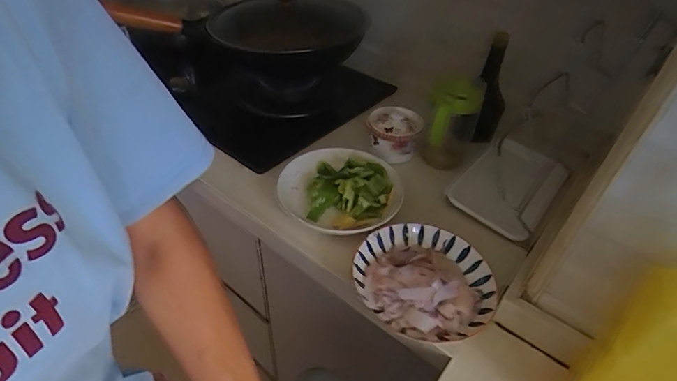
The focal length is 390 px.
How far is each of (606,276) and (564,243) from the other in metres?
0.049

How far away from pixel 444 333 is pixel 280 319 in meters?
0.423

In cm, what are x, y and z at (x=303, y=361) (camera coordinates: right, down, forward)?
(-6.9, 33.5, 76.9)

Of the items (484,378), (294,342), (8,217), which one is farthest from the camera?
(294,342)

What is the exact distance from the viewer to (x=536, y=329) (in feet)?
1.522

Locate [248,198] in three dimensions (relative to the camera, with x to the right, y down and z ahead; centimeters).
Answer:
(-14.6, 1.3, 63.8)

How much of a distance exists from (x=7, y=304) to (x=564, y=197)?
695 millimetres

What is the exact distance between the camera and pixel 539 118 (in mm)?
758

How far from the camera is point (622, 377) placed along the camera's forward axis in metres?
0.311

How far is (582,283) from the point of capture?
1.398ft

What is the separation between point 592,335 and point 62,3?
54.2 centimetres

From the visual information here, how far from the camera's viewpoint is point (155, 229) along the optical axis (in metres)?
0.324

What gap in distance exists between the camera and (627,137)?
33.7cm

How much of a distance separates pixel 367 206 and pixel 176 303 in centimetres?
34.2

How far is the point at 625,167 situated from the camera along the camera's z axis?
1.140 ft

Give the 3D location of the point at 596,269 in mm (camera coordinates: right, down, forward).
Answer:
(266, 82, 406)

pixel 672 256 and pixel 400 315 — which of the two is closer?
pixel 672 256

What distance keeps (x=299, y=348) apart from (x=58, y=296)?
655 mm

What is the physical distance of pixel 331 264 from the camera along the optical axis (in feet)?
1.785

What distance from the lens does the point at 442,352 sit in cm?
46.8

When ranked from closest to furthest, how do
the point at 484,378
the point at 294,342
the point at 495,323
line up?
the point at 484,378
the point at 495,323
the point at 294,342

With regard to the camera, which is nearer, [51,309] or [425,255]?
[51,309]
